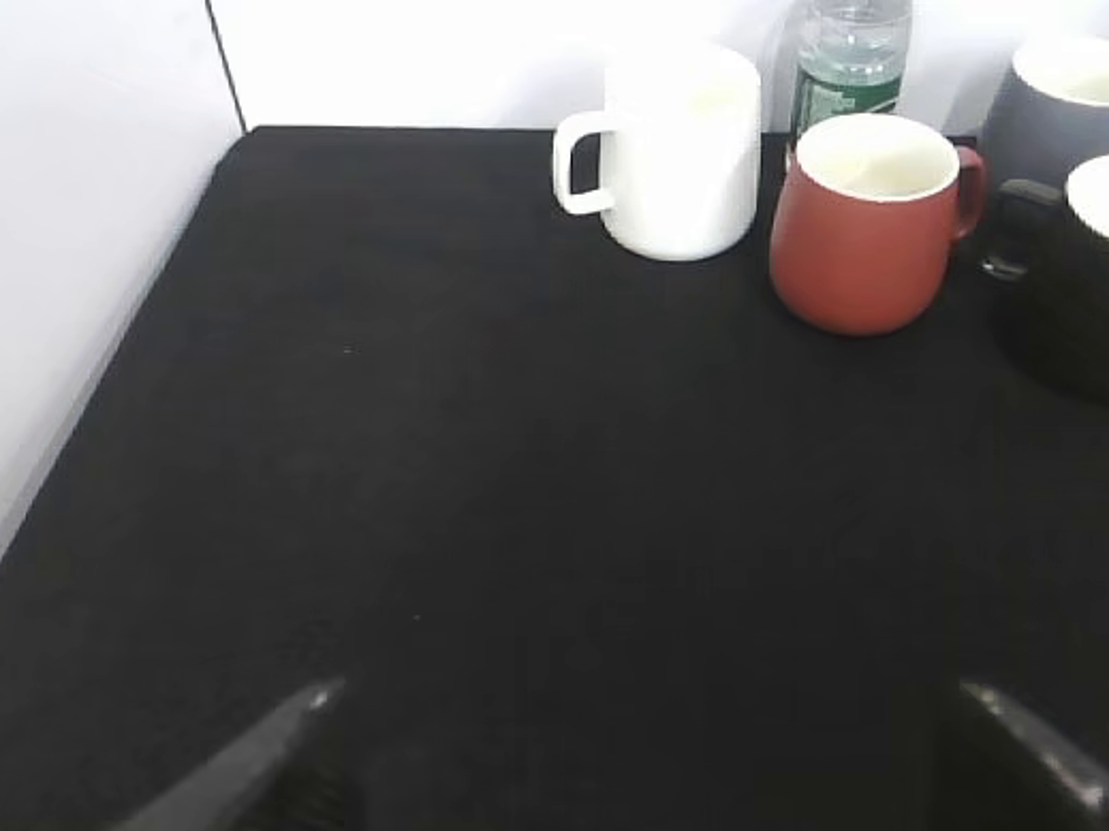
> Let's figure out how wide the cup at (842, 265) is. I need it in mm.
about 84 mm
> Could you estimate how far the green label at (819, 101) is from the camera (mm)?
about 565 mm
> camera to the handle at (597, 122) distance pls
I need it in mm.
about 547 mm
